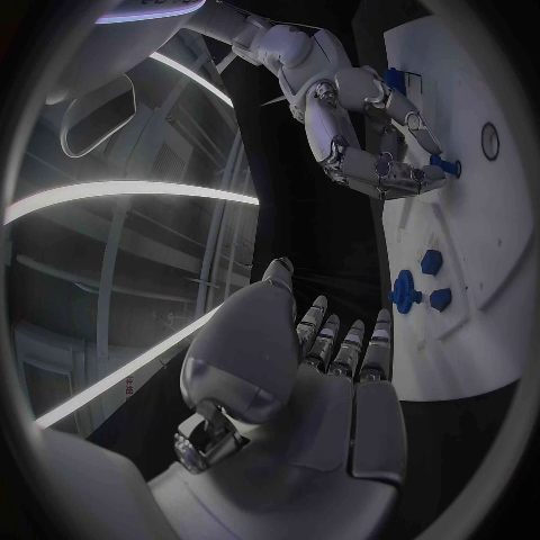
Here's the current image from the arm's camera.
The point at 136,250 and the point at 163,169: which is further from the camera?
the point at 163,169
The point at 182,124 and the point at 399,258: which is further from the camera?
the point at 182,124
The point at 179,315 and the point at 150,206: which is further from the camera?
the point at 179,315
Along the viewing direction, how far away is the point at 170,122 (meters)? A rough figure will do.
1.8 metres
